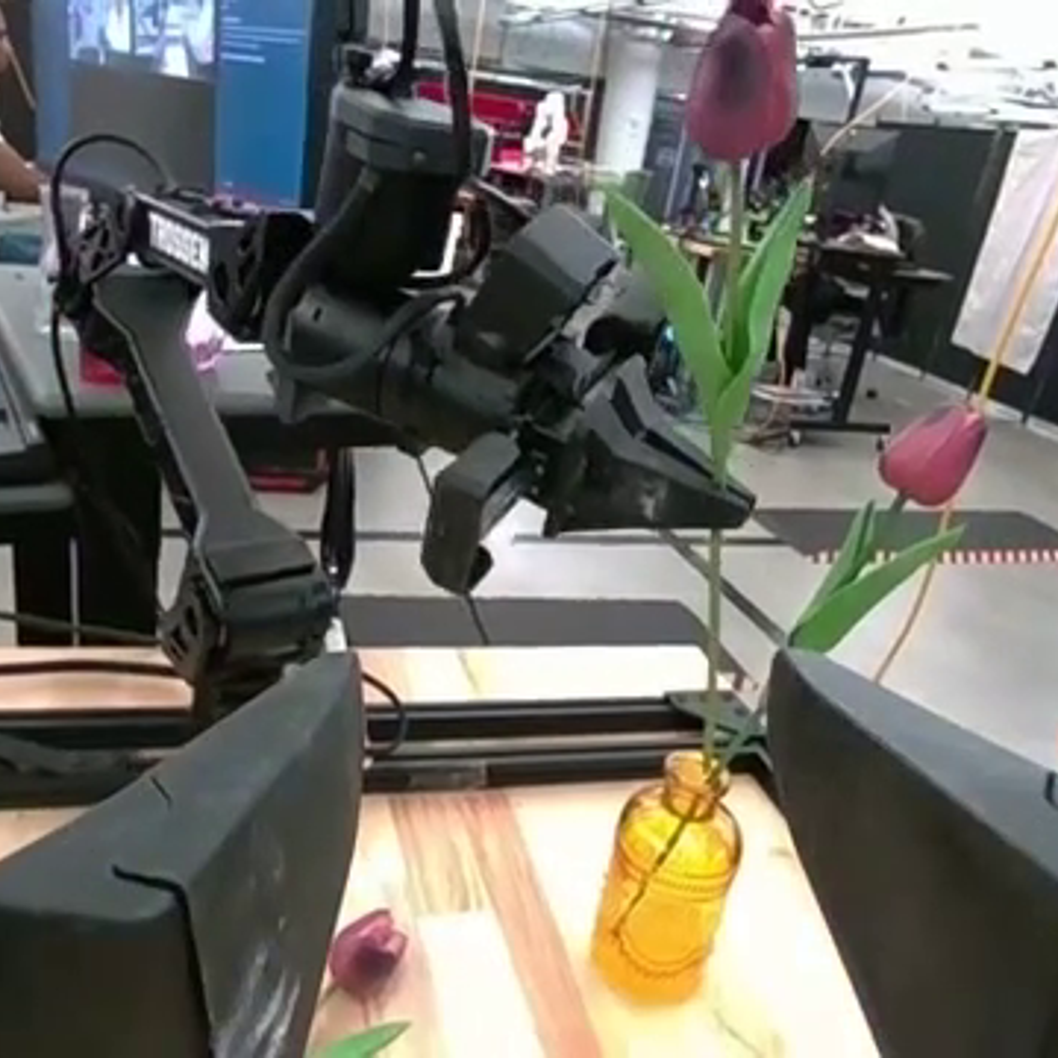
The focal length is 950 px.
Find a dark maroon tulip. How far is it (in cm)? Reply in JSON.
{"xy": [365, 950], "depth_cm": 47.2}
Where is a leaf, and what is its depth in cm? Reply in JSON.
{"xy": [830, 621], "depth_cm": 43.2}
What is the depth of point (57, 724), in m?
0.610
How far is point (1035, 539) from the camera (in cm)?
402.7
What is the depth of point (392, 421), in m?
0.413
